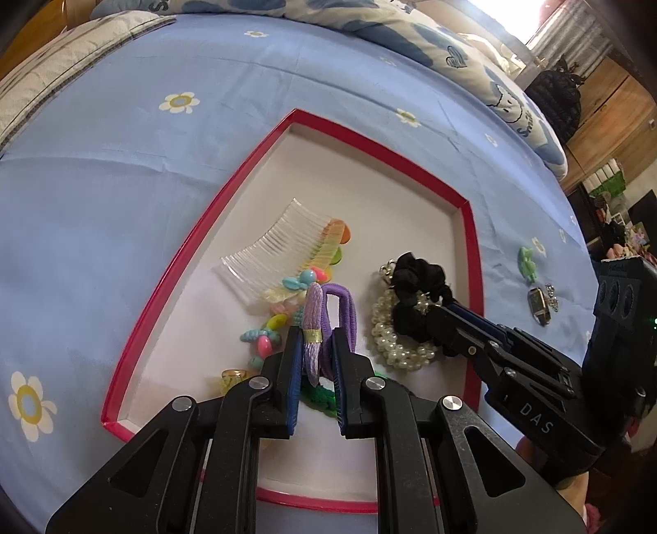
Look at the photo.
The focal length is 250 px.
Which one's further back, the surface at column 338, row 306 or the surface at column 442, row 411?
the surface at column 338, row 306
How far back from the lens is the surface at column 416, row 150? Roughly is fine.
roughly 286 mm
Estimate the depth separation of the surface at column 375, row 69 relative to the surface at column 522, row 364. Roughly is fine.
roughly 293 mm
In the actual world, the surface at column 442, row 411 is how far from the surface at column 375, row 69? Roughly is fine.
roughly 562 mm
Where along the depth axis is the surface at column 339, row 233, counting from the camera? Roughly is fine.
roughly 173 mm
Give an estimate of the distance between the surface at column 416, row 150 and the surface at column 522, row 364. Roughly is fine.
roughly 283 mm
What's the distance from my viewpoint to the surface at column 409, row 321? Roughly is fine.
roughly 151 mm
